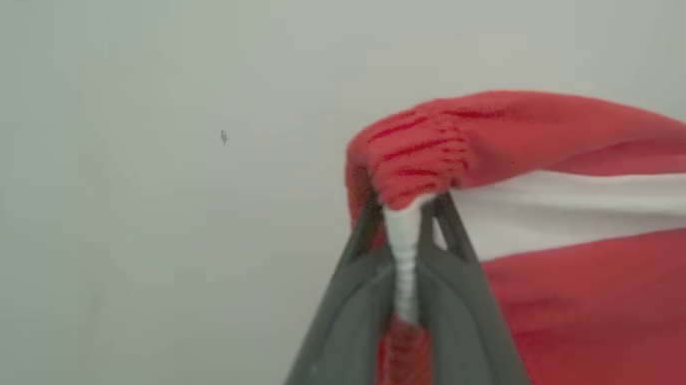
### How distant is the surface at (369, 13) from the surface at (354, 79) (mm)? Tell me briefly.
Estimated: 50 millimetres.

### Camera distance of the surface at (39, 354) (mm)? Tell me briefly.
That's 367 millimetres.

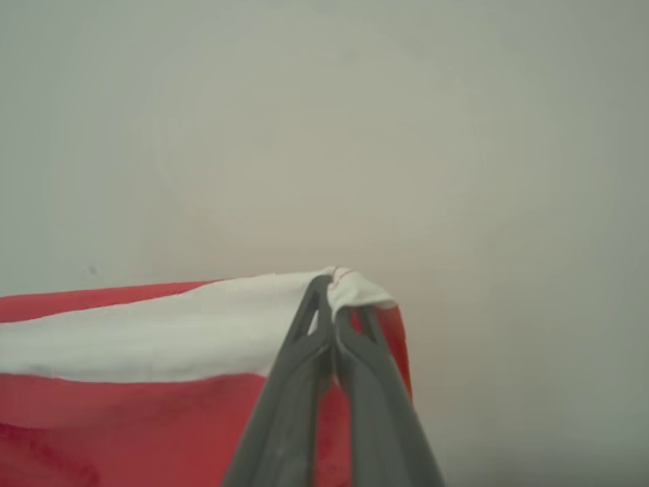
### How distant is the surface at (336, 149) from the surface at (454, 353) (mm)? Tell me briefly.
Estimated: 226 millimetres.

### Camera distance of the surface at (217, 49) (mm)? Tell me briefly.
That's 345 millimetres.

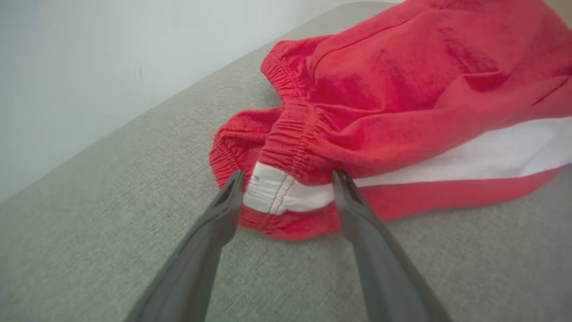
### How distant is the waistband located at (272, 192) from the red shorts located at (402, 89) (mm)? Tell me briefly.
Estimated: 108 millimetres.

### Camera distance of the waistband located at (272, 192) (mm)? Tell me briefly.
That's 110 millimetres.

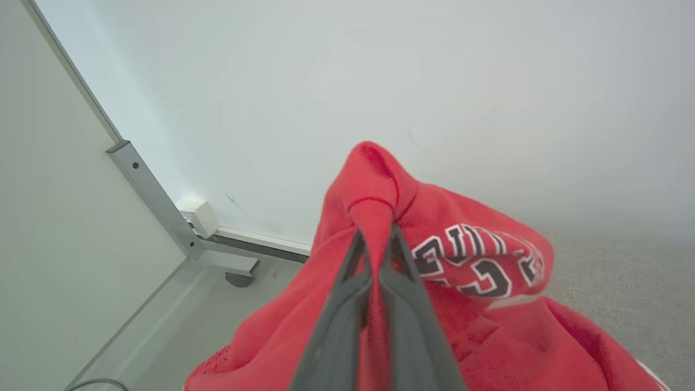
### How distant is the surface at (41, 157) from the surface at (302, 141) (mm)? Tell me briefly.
Estimated: 423 millimetres.

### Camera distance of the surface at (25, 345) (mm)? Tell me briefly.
That's 517 millimetres.

